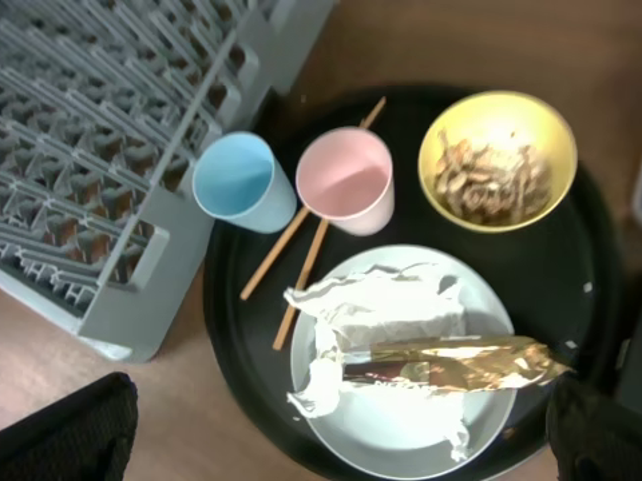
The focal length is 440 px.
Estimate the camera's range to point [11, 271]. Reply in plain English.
46.3 cm, roughly.
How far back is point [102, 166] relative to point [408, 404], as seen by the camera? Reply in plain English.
I'd say 15.7 cm.
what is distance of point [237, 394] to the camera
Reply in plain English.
Maybe 39.2 cm.
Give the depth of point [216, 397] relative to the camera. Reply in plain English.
Point [216, 397] sits about 41.2 cm away.
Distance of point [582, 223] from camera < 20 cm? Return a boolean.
false
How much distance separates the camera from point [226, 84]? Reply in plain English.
About 41.6 cm from the camera.
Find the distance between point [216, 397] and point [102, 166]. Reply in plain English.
About 29.6 cm.
